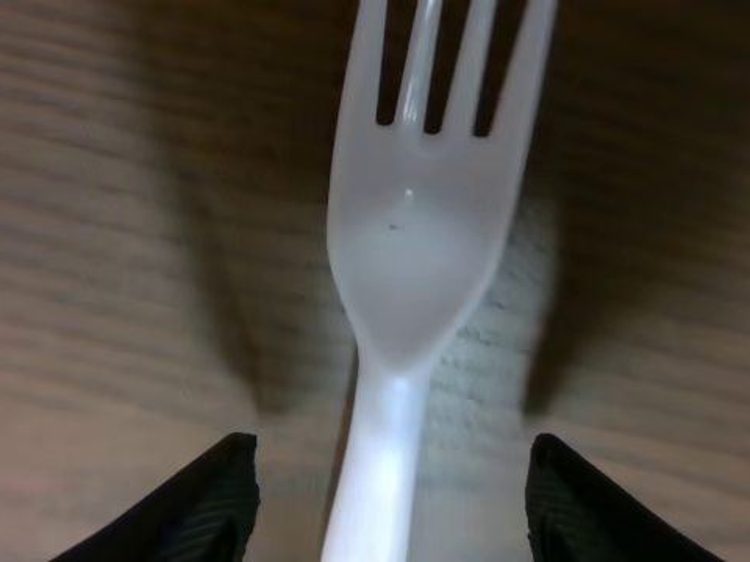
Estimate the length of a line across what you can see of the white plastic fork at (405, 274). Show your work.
Physical span ≈ 2.3 cm
Opposite edges: (330, 260), (485, 289)
Span in the image = √((485 − 330)² + (289 − 260)²) = 158 px
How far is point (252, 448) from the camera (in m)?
0.097
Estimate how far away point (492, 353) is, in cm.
9.1
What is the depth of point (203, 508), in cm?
7.4
